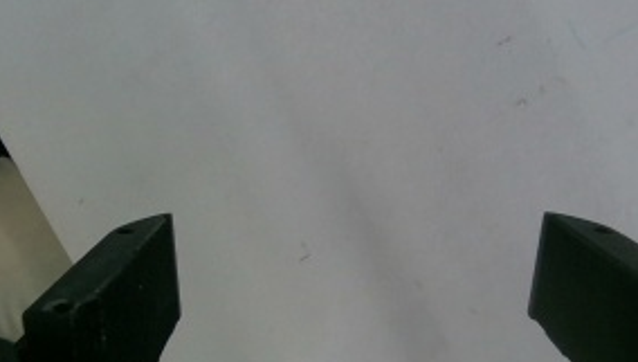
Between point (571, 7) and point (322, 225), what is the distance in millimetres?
142

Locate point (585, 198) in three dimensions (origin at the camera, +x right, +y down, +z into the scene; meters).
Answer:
(0.116, 0.008, 0.215)

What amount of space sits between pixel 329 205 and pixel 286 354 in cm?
7.2

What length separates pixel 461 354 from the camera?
218mm

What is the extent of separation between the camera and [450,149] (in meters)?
0.217

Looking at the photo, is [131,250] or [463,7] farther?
[463,7]

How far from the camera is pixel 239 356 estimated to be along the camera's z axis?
0.224 metres

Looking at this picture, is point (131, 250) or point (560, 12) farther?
point (560, 12)

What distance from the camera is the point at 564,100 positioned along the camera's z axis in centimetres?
21.5

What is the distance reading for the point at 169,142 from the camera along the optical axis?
0.735 feet

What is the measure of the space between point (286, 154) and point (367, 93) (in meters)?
0.045

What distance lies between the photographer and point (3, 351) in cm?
6.2

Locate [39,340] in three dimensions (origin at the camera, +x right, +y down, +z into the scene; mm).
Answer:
(-38, 22, 64)

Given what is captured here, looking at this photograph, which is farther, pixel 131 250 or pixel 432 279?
pixel 432 279

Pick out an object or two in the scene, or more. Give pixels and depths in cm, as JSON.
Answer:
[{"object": "bare sheet", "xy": [340, 115], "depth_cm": 22.0}]

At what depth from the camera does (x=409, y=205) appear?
21.9 centimetres

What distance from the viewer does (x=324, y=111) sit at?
22.0 cm

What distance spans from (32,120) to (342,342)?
178 mm
